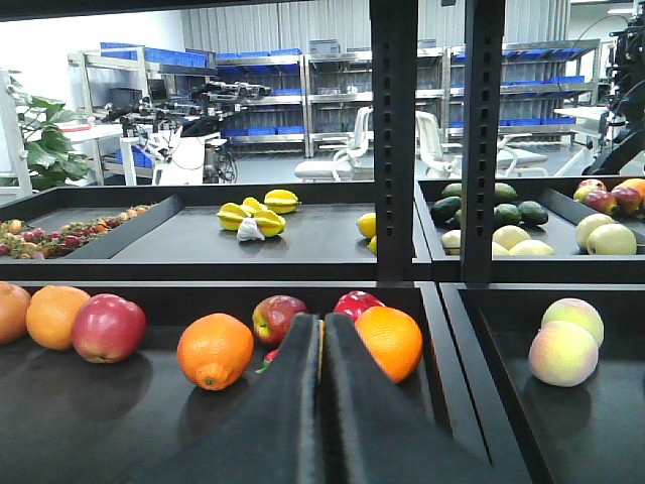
- Camera-wise, the point at (243, 236) or the point at (565, 354), which is closer?
= point at (565, 354)
- What distance separates the point at (55, 344) from the camera? Use inches. Leave out the unit.
= 28.0
- Answer this for the image: the point at (416, 19) closer to the camera than the point at (626, 442)? (Y/N)
= N
- For my depth test, please say which of the point at (309, 207) and the point at (566, 265) is the farther object.
= point at (309, 207)
